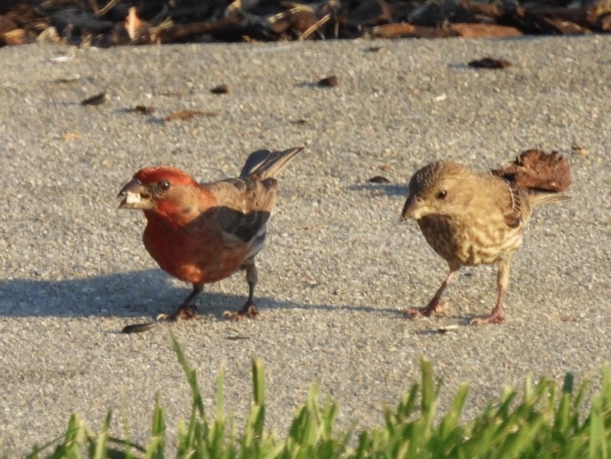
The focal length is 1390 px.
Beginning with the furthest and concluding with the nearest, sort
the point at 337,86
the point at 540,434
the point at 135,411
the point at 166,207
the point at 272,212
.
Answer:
the point at 337,86
the point at 272,212
the point at 166,207
the point at 135,411
the point at 540,434

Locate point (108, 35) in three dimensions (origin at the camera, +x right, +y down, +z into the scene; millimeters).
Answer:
(-1660, -1629, 11664)

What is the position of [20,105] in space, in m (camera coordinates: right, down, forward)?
(-2.11, -0.91, 10.26)

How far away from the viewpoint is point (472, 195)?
7.25 m

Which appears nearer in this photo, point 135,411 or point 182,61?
point 135,411

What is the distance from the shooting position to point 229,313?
7238 millimetres

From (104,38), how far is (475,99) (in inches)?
131

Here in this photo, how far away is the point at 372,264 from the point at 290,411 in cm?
206

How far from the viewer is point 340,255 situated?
792 cm

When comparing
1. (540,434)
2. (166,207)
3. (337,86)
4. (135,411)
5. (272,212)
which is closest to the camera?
(540,434)

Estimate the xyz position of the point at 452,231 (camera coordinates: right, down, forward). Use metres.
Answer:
(0.76, 0.01, 7.13)

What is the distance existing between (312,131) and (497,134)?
4.25 ft

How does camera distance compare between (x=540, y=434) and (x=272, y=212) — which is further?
(x=272, y=212)

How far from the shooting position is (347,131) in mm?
9727

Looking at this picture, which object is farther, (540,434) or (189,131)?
(189,131)

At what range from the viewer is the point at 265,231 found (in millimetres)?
7652

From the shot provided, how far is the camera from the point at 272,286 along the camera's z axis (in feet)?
25.0

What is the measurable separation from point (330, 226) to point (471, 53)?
3.19 meters

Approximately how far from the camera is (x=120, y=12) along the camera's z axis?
39.1ft

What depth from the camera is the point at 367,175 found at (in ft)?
29.6

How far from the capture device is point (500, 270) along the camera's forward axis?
7.24 m

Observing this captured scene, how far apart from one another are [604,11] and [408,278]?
4715mm

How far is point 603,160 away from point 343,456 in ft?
16.3
